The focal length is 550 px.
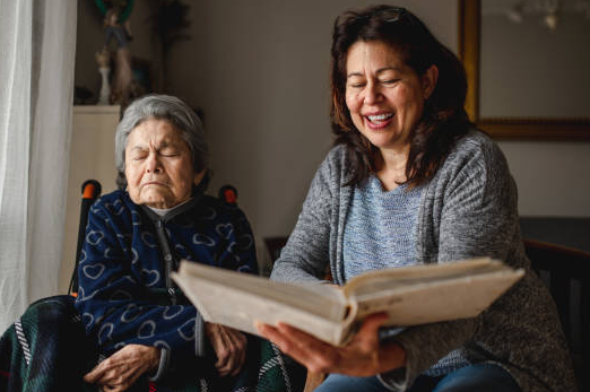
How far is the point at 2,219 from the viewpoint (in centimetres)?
156

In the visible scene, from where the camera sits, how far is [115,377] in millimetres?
1210

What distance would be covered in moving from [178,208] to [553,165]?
2.38m

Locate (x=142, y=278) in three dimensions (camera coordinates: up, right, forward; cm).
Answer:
(-21, -39, 140)

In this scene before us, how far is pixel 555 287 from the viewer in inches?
59.5

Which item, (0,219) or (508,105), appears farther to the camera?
(508,105)

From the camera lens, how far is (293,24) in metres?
3.14

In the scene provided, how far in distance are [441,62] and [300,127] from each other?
6.21 feet

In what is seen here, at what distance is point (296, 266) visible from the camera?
137cm

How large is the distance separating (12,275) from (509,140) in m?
2.54

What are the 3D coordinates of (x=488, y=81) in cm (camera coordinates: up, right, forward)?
(63, 107, 305)

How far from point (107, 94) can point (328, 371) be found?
5.62 feet

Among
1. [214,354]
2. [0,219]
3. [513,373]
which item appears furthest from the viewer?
[0,219]

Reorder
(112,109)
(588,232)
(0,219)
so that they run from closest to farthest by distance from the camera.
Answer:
(0,219) < (112,109) < (588,232)

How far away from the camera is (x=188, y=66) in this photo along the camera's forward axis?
3.17 m

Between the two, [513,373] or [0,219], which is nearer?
[513,373]

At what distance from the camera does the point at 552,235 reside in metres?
2.86

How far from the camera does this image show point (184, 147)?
1.47m

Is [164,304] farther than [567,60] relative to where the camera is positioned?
No

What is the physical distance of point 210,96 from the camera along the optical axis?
10.4 ft

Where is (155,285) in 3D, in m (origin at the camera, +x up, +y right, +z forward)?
(-0.23, -0.35, 1.39)

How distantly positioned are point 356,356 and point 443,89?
73 cm

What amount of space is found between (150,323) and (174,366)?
113 mm
